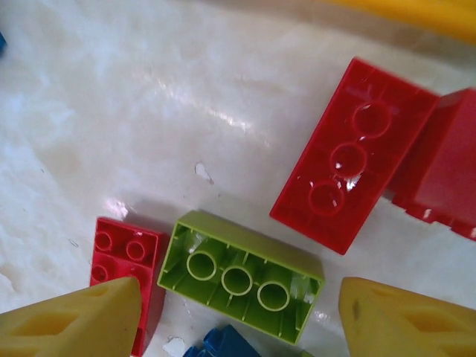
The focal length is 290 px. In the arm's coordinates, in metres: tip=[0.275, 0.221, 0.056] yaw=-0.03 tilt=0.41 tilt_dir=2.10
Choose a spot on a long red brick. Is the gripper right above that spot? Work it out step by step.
Long red brick: at (349, 156)
Spot straight below the gripper: (255, 259)
Gap right in the picture ≈ 0.035 m
Gap up in the picture ≈ 0.043 m
Picture right, in the arm's axes = (cos(yaw), sin(yaw)) = (cos(-0.03), sin(-0.03)) = (1.000, -0.030)
Picture up, in the arm's axes = (-sin(yaw), cos(yaw)) = (0.030, 1.000)
Move = gap right × picture right + gap up × picture up = 0.035 × (1.000, -0.030) + 0.043 × (0.030, 1.000) = (0.036, 0.042) m
New position = tip + move = (0.275, 0.221) + (0.036, 0.042) = (0.311, 0.263) m
Length of the move = √(0.036² + 0.042²) = 0.055 m
Lined up (within 0.02 m)? 0.055 ≥ 0.02, so no
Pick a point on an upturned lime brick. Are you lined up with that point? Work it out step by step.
Upturned lime brick: at (238, 276)
Spot straight below the gripper: (255, 259)
Gap right in the picture ≈ -0.009 m
Gap up in the picture ≈ -0.010 m
Picture right, in the arm's axes = (cos(yaw), sin(yaw)) = (cos(-0.03), sin(-0.03)) = (1.000, -0.030)
Picture up, in the arm's axes = (-sin(yaw), cos(yaw)) = (0.030, 1.000)
Move = gap right × picture right + gap up × picture up = -0.009 × (1.000, -0.030) + (-0.010) × (0.030, 1.000) = (-0.009, -0.010) m
New position = tip + move = (0.275, 0.221) + (-0.009, -0.010) = (0.266, 0.211) m
Length of the move = √((-0.009)² + (-0.010)²) = 0.013 m
Lined up (within 0.02 m)? 0.013 < 0.02, so yes
